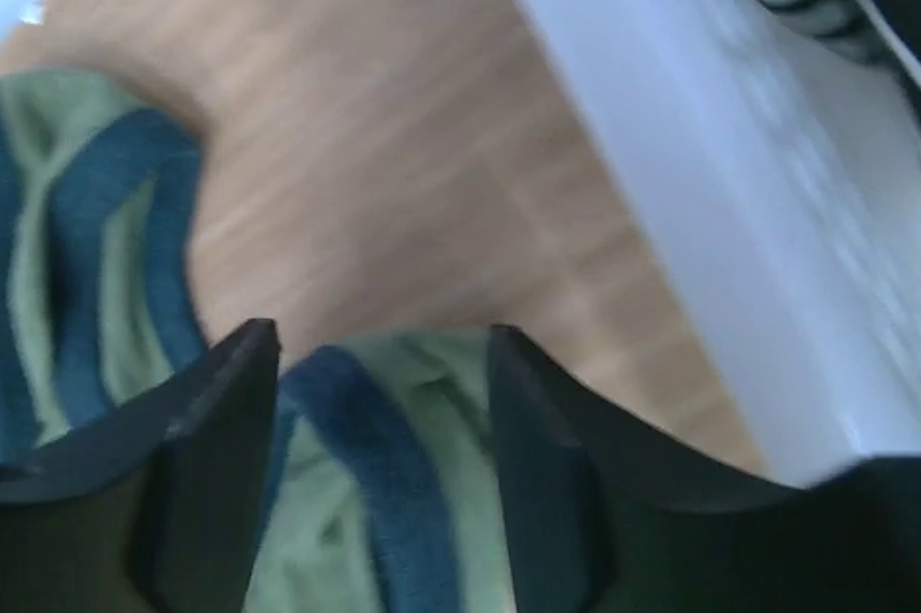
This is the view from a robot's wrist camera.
In the photo, the cloth at pixel (50, 195) appears, relative to the dark blue trimmed strap at pixel (360, 423), more to the left.
In this shot, the vertical image direction of the dark blue trimmed strap at pixel (360, 423) with respect to the cloth at pixel (50, 195) is down.
